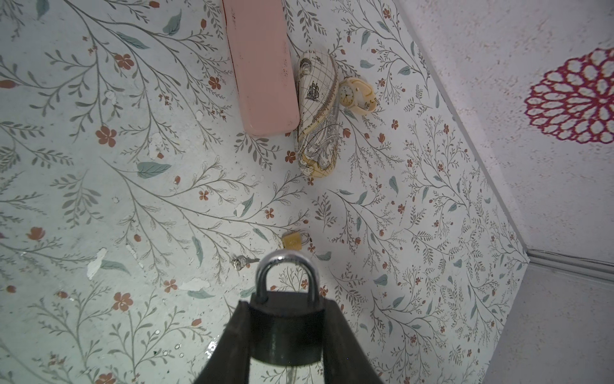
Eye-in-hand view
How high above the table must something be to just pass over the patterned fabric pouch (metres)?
0.039 m
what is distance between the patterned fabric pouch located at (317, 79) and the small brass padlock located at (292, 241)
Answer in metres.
0.202 m
